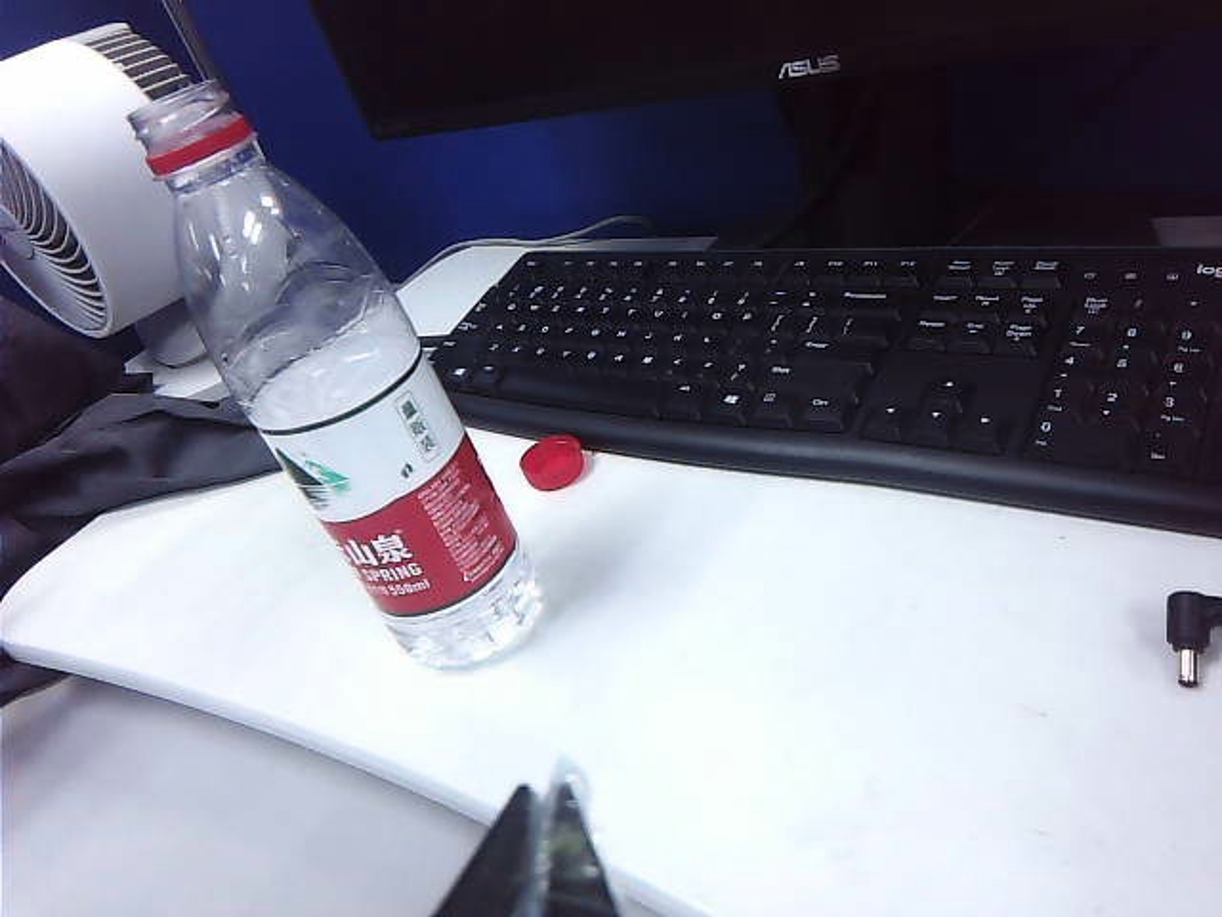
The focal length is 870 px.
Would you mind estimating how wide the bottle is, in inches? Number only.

2.4

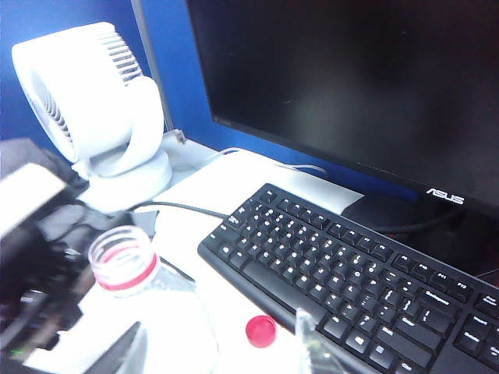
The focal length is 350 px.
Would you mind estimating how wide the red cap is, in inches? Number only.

1.3

